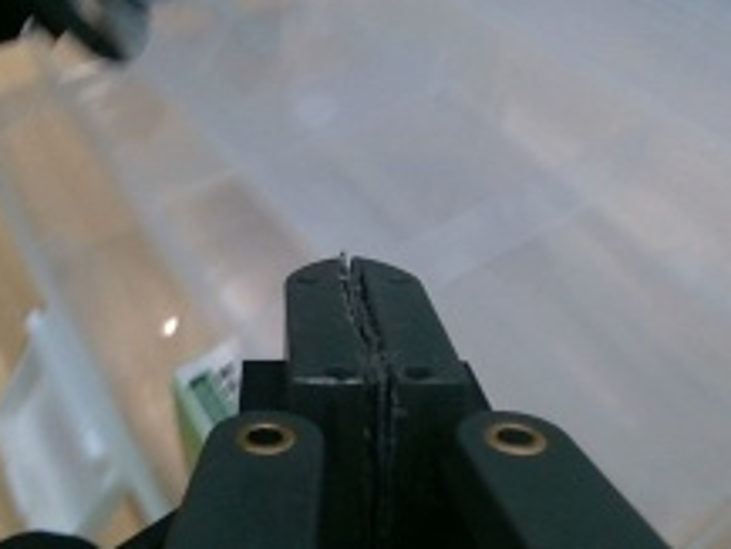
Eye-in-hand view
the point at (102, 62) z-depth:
22.4 centimetres
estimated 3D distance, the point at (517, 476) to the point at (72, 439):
19.9 centimetres
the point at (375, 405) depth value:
8.3 centimetres
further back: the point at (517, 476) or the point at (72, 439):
the point at (72, 439)
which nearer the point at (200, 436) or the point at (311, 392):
the point at (311, 392)
